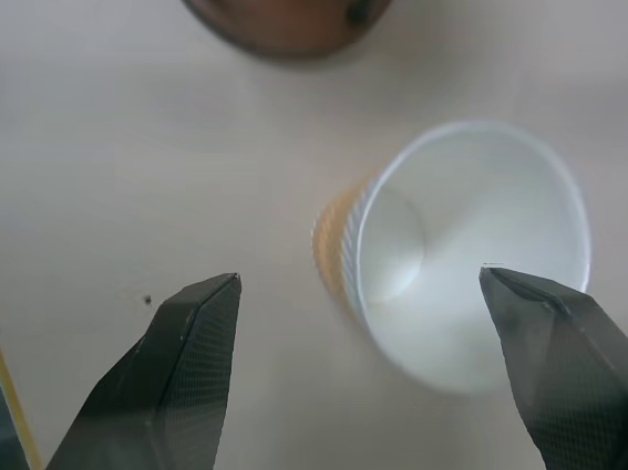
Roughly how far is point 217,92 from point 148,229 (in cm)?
6.2

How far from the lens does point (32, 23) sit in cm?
16.4

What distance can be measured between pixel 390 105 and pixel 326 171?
0.04m

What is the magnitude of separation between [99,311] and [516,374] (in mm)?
155

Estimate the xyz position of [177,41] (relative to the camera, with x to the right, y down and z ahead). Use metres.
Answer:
(-0.054, -0.077, 0.175)

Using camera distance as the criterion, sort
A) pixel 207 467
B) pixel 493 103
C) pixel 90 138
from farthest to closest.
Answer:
1. pixel 493 103
2. pixel 90 138
3. pixel 207 467

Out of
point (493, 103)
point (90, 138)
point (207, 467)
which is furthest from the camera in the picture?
point (493, 103)

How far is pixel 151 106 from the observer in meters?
0.17

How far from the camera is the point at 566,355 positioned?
0.07m

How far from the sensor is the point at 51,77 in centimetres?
16.6

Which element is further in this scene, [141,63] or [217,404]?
[141,63]

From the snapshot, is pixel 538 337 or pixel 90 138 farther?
pixel 90 138

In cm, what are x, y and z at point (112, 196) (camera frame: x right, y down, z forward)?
(-7.9, -1.5, 17.3)

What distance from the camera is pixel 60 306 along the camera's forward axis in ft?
0.56

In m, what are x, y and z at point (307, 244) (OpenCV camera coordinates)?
(-0.003, 0.005, 0.193)

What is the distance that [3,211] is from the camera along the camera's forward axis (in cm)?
16.5

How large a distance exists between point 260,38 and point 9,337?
0.509 ft

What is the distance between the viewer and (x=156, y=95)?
6.88 inches

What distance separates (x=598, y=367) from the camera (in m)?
0.06

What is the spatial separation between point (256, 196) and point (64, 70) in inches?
3.38

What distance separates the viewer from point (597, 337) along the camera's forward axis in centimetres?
6.4

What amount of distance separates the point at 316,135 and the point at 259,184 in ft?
0.11

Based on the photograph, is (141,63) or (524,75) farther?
(524,75)
